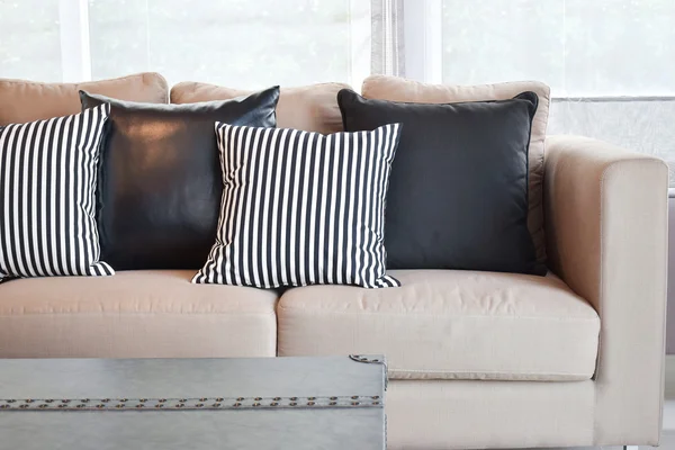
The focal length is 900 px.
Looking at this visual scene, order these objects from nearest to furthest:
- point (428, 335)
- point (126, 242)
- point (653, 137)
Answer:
point (428, 335) → point (126, 242) → point (653, 137)

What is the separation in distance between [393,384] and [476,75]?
160cm

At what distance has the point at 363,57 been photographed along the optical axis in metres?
3.45

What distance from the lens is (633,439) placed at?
7.14ft

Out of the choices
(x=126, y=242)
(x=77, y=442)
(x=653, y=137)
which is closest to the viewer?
(x=77, y=442)

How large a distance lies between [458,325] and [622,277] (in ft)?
1.35

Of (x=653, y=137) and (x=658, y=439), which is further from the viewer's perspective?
(x=653, y=137)

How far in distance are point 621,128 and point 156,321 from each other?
6.45 ft

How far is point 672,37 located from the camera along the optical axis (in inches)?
130

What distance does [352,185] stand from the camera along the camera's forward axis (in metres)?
2.35

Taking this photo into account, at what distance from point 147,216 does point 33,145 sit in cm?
36

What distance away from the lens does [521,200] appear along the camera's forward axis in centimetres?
249

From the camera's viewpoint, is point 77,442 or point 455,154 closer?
point 77,442

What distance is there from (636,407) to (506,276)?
0.46 metres

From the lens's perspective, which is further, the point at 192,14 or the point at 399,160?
the point at 192,14

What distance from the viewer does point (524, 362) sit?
6.97 feet

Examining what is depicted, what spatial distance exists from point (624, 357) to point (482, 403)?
14.2 inches

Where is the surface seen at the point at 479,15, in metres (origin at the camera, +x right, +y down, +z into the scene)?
(0.53, -0.78, 3.37)

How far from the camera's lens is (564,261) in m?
2.44

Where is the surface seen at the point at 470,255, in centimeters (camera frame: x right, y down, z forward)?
(36, 8, 246)

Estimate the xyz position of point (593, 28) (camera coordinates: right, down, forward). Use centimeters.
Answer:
(94, -72, 331)

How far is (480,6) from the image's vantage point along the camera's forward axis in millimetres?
3367

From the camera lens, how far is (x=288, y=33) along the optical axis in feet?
11.3
